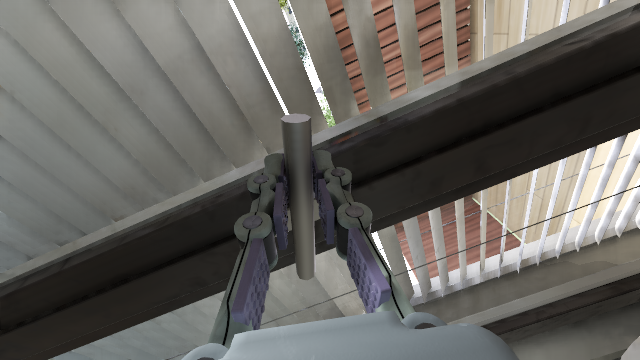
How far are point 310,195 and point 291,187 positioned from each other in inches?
0.52

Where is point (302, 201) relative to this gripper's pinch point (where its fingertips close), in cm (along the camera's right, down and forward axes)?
(0.1, 1.2, 0.3)

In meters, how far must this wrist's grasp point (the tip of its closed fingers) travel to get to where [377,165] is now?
0.12

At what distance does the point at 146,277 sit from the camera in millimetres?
252

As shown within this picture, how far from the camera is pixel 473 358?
0.04 m

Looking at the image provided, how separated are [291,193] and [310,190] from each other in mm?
12

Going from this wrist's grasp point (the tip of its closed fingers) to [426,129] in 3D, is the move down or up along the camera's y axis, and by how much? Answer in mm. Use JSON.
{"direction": "up", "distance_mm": 49}

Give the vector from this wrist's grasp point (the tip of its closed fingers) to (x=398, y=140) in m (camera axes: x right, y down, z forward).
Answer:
(0.087, -0.039, 0.080)

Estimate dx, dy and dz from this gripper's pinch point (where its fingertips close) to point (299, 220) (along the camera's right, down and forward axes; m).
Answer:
(-0.001, 0.026, 0.012)

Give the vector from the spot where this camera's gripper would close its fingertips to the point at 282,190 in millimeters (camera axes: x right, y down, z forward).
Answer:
(-6, 4, -26)

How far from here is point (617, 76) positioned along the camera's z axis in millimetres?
209

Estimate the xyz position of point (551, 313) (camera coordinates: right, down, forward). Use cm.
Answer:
(53.2, 30.7, 53.2)

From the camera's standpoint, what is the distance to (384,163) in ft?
0.76

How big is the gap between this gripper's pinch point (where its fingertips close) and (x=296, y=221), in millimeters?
30

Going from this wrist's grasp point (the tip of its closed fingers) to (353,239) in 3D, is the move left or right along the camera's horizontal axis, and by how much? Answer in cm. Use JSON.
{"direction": "right", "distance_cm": 2.5}

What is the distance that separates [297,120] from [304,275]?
0.407 feet

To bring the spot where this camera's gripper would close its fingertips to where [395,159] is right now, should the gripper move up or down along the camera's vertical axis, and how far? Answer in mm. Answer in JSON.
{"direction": "up", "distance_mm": 21}

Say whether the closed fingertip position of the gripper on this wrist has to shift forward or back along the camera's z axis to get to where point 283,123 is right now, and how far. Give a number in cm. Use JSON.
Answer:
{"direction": "back", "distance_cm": 2.1}

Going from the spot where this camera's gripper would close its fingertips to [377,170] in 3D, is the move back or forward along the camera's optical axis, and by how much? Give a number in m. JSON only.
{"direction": "forward", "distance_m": 0.096}

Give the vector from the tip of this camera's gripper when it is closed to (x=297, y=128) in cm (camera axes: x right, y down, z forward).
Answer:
(0.1, -2.7, -2.3)
